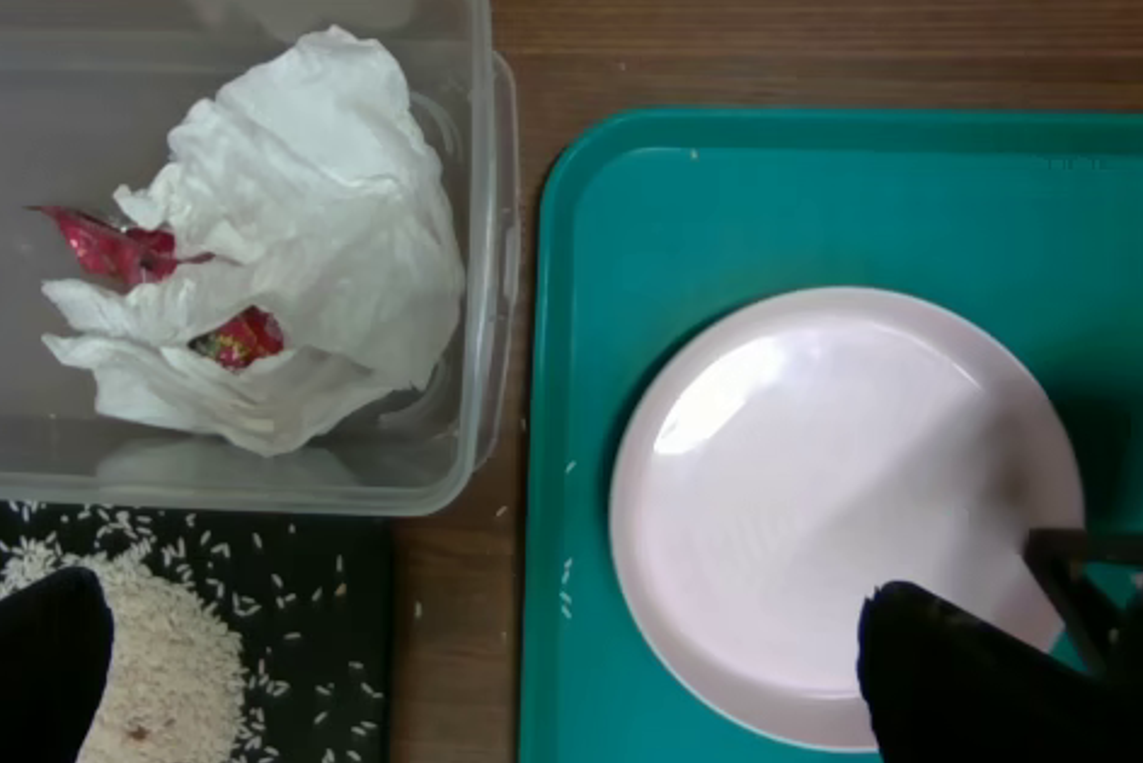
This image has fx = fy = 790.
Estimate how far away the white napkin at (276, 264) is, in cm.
31.1
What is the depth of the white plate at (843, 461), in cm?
32.4
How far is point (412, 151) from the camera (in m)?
0.318
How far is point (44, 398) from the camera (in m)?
0.357
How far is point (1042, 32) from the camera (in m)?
0.334
